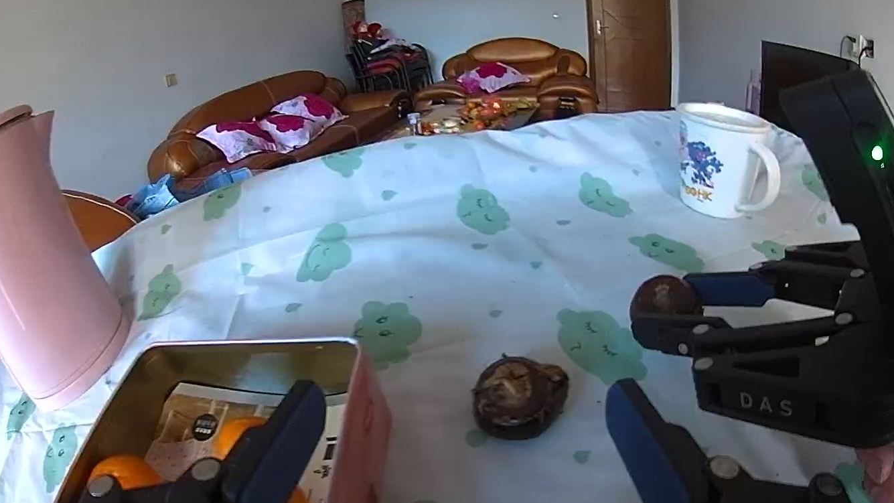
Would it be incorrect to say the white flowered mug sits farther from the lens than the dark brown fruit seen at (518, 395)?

no

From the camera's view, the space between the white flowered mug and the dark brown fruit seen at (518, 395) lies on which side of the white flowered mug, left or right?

left

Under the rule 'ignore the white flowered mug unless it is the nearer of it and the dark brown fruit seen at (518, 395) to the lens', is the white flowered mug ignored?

yes

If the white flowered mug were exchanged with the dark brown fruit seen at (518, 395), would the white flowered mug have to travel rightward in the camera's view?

no

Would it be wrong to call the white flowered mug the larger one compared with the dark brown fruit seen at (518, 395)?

no

